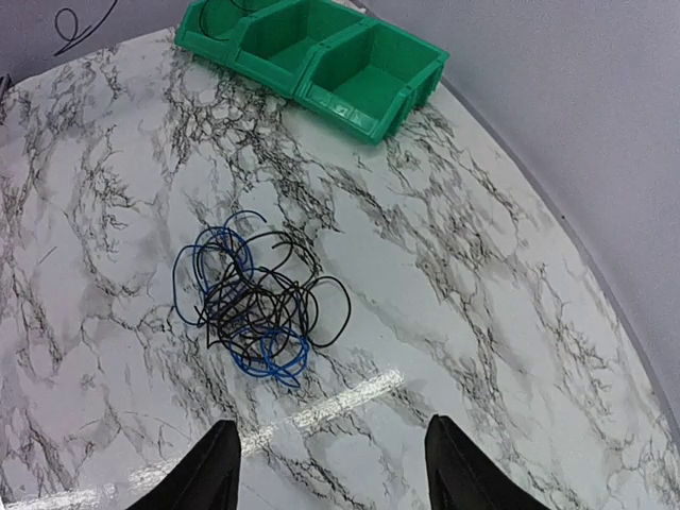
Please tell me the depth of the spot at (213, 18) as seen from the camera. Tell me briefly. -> Approximately 19.1 inches.
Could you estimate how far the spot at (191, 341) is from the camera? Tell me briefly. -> Roughly 11.7 inches.
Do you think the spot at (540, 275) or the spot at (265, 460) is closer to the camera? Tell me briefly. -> the spot at (265, 460)
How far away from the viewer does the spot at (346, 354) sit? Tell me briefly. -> It's roughly 12.2 inches from the lens.
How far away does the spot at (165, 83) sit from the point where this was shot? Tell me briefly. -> I'd say 17.9 inches.
